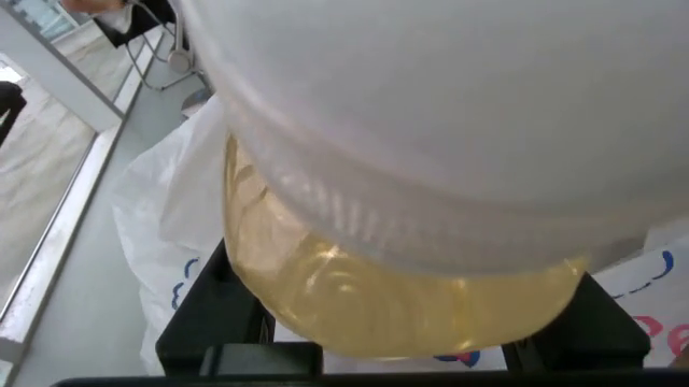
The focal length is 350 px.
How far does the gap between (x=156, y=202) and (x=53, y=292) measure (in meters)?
1.910

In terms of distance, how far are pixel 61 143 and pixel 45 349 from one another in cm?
167.6

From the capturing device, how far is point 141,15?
7.081 ft

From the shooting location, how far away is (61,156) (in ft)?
7.872

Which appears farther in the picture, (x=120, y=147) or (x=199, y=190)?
(x=120, y=147)

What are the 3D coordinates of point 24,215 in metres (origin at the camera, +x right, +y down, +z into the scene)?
(-1.899, 0.143, 2.084)

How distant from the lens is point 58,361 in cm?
138.0

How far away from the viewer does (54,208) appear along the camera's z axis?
203.5 centimetres

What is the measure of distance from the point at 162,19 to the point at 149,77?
1.857ft

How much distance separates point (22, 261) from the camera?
182.8 centimetres

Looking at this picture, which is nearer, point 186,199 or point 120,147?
point 186,199

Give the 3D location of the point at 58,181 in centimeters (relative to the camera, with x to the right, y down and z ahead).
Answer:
(-179.8, -6.6, 221.1)

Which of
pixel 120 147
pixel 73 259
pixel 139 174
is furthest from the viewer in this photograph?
pixel 120 147

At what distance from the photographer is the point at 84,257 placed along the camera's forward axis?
5.600 feet

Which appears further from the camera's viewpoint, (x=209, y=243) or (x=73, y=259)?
(x=73, y=259)

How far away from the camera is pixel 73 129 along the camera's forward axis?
102.82 inches

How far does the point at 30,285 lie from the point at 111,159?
77.4cm

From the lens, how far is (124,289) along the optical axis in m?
1.497

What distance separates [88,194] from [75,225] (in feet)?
0.703

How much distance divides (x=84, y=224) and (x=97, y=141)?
2.363 ft

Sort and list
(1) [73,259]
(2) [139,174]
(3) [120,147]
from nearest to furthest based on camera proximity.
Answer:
(2) [139,174]
(1) [73,259]
(3) [120,147]

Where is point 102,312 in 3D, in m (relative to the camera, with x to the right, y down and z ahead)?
(-1.003, 0.504, 1.460)

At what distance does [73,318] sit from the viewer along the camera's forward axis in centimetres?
148.9
